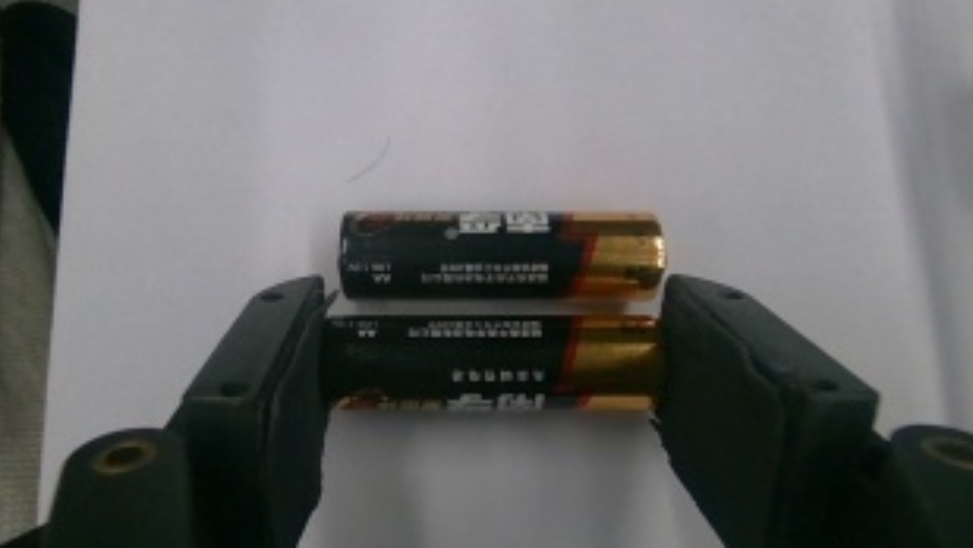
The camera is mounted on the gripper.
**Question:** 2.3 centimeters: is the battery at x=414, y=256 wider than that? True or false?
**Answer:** false

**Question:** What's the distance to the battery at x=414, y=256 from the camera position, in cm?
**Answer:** 10 centimeters or so.

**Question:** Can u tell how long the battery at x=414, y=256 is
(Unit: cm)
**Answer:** around 5 centimeters

